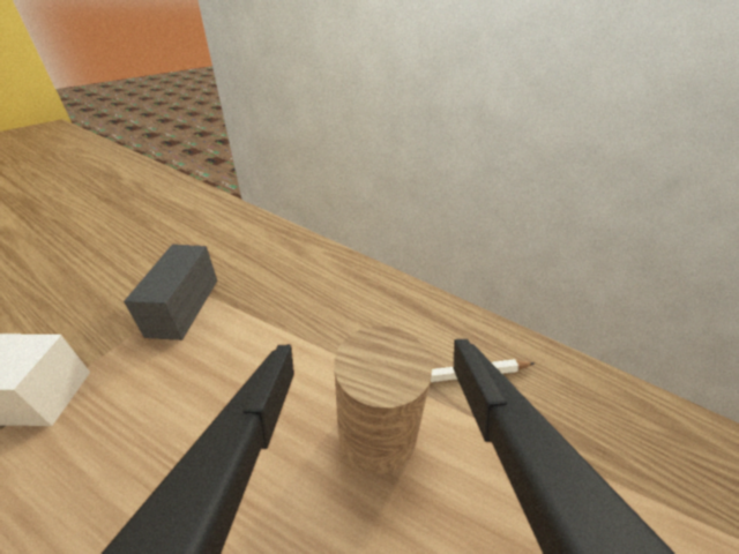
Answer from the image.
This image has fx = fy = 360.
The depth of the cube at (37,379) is 208 millimetres.
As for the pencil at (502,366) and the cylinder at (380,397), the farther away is the pencil.
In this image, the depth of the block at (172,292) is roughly 255 millimetres.
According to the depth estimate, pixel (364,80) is 668 millimetres from the camera.
